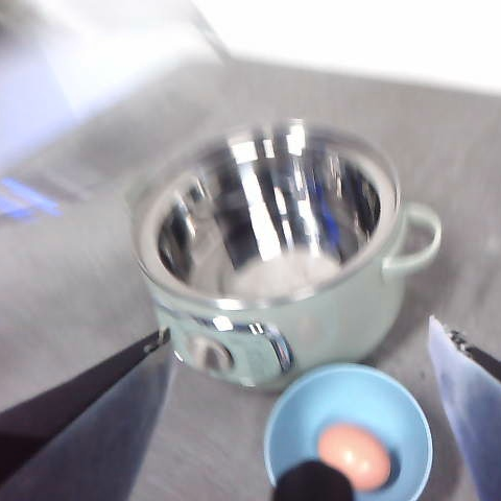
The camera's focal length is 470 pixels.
> Turning the camera which way, left or right, would succeed in moving the egg at (350, 449) toward the centre of the frame?
Right.
> With sorted(objs, key=lambda o: -o.x), would the egg at (350, 449) appear before or after a detection at the image's centre column?
Before.
